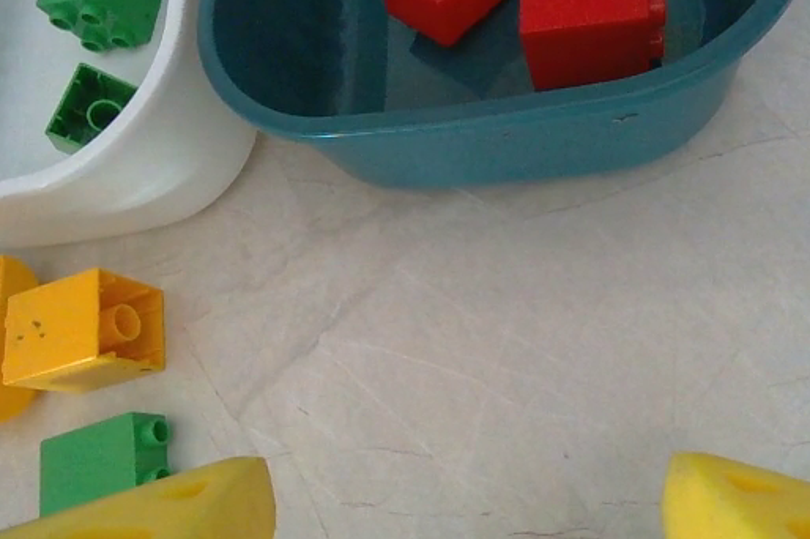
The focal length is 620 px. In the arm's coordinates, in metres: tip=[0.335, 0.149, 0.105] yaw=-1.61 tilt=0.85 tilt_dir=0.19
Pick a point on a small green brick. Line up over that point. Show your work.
Small green brick: at (96, 460)
Where the gripper would land: (548, 488)
Gap right in the image ≈ -0.145 m
Gap up in the image ≈ 0.009 m
Image right, in the arm's axes = (cos(yaw), sin(yaw)) = (cos(-1.61), sin(-1.61)) = (-0.039, -0.999)
Image up, in the arm's axes = (-sin(yaw), cos(yaw)) = (0.999, -0.039)
Move = gap right * image right + gap up * image up = -0.145 * (-0.039, -0.999) + 0.009 * (0.999, -0.039) = (0.015, 0.145) m
Target = tip + move = (0.335, 0.149) + (0.015, 0.145) = (0.350, 0.294) m
Distance to move = sqrt(0.015^2 + 0.145^2) = 0.146 m
Lined up before moving (within 0.02 m)? 0.146 >= 0.02, so no
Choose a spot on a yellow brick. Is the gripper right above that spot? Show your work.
Yellow brick: at (82, 331)
Where the gripper would land: (548, 488)
Gap right in the image ≈ -0.145 m
Gap up in the image ≈ 0.048 m
Image right, in the arm's axes = (cos(yaw), sin(yaw)) = (cos(-1.61), sin(-1.61)) = (-0.039, -0.999)
Image up, in the arm's axes = (-sin(yaw), cos(yaw)) = (0.999, -0.039)
Move = gap right * image right + gap up * image up = -0.145 * (-0.039, -0.999) + 0.048 * (0.999, -0.039) = (0.054, 0.143) m
Target = tip + move = (0.335, 0.149) + (0.054, 0.143) = (0.389, 0.292) m
Distance to move = sqrt(0.054^2 + 0.143^2) = 0.153 m
Lined up (within 0.02 m)? 0.153 >= 0.02, so no
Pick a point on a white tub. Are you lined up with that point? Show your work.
White tub: at (159, 164)
Where the gripper would land: (548, 488)
Gap right in the image ≈ -0.114 m
Gap up in the image ≈ 0.099 m
Image right, in the arm's axes = (cos(yaw), sin(yaw)) = (cos(-1.61), sin(-1.61)) = (-0.039, -0.999)
Image up, in the arm's axes = (-sin(yaw), cos(yaw)) = (0.999, -0.039)
Move = gap right * image right + gap up * image up = -0.114 * (-0.039, -0.999) + 0.099 * (0.999, -0.039) = (0.103, 0.110) m
Target = tip + move = (0.335, 0.149) + (0.103, 0.110) = (0.438, 0.259) m
Distance to move = sqrt(0.103^2 + 0.110^2) = 0.151 m
Lined up (within 0.02 m)? 0.151 >= 0.02, so no
